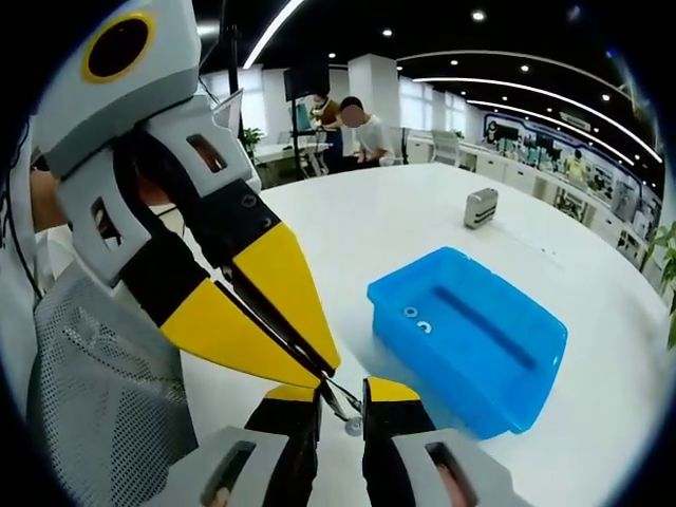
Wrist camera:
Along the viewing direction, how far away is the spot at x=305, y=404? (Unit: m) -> 0.074 meters
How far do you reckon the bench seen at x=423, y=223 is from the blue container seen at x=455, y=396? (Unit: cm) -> 33.0 centimeters
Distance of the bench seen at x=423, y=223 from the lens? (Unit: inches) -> 15.7 inches
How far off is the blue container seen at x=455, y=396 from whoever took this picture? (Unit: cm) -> 13.3 centimeters
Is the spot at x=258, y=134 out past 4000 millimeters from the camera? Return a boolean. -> False
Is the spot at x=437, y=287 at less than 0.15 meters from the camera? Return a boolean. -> False
